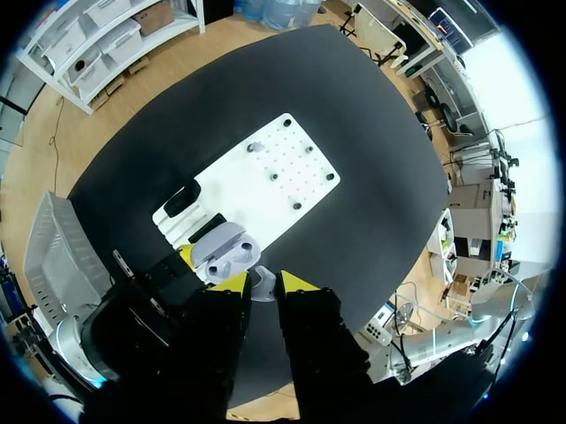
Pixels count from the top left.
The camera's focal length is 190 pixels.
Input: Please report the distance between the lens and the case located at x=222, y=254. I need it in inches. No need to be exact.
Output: ~5 inches.
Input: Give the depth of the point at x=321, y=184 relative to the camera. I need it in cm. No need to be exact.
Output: ~31 centimeters.
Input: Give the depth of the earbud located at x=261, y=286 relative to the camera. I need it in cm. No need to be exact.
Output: ~10 centimeters.
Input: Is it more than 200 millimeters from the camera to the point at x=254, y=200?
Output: Yes.
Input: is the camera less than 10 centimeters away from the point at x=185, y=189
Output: No.
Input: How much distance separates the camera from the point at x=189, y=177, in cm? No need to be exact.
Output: ~28 centimeters.
